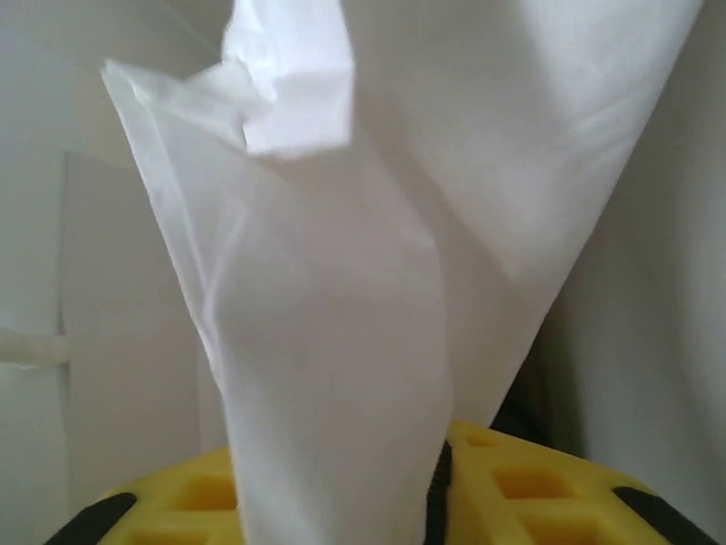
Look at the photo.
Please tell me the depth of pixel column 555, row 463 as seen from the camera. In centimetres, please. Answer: 7.0 centimetres
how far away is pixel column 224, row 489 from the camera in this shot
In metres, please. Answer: 0.071 metres
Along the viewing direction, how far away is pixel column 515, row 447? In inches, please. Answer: 3.0 inches
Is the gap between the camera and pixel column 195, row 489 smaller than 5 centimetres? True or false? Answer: false
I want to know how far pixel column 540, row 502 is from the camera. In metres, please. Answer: 0.060 metres
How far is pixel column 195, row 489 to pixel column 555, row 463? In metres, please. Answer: 0.057 metres
